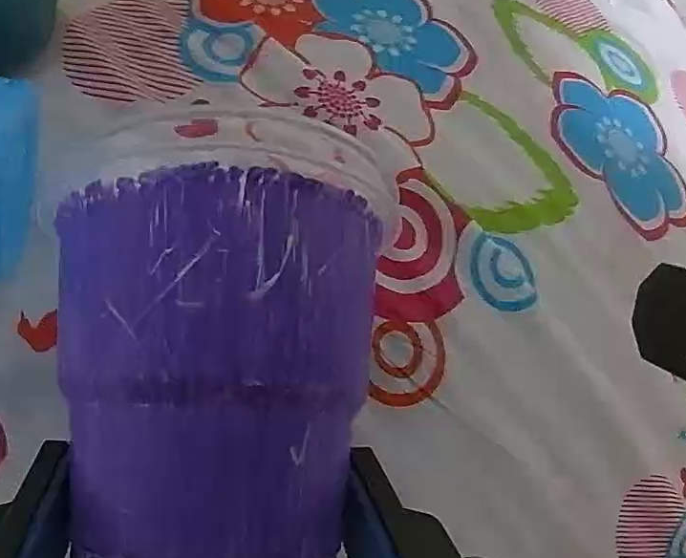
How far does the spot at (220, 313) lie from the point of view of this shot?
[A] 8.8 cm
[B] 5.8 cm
[A]
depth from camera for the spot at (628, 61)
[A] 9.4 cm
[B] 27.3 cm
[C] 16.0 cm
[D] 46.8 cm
[B]
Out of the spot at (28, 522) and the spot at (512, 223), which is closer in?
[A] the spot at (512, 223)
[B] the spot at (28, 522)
[B]
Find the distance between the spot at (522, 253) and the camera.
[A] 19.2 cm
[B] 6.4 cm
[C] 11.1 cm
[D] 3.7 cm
[A]
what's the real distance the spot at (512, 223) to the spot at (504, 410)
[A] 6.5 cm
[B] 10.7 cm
[A]
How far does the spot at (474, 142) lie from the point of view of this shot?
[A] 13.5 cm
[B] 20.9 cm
[B]
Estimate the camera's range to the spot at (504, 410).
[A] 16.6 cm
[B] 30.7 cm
[A]
